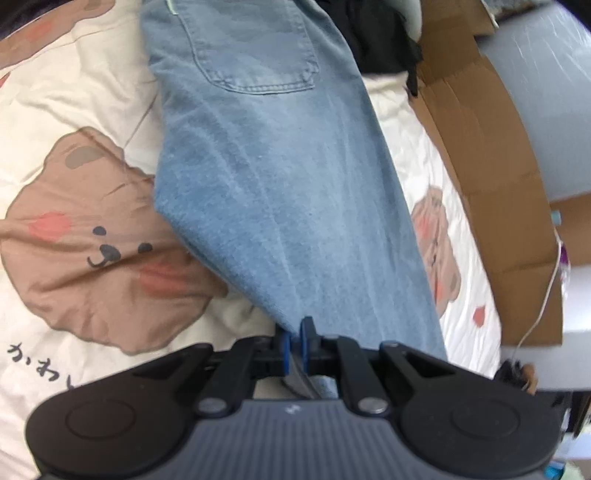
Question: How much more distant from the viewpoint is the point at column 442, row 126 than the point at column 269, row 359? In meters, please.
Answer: Approximately 0.479 meters.

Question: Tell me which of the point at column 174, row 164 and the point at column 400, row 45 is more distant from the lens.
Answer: My answer is the point at column 400, row 45.

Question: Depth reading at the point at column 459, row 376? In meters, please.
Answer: Looks like 0.068 meters.

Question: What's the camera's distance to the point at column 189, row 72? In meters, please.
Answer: Roughly 0.150 meters.

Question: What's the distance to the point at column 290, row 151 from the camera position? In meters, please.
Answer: Estimated at 0.191 meters.

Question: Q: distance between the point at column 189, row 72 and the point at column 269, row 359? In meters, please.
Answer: I'd say 0.191 meters.

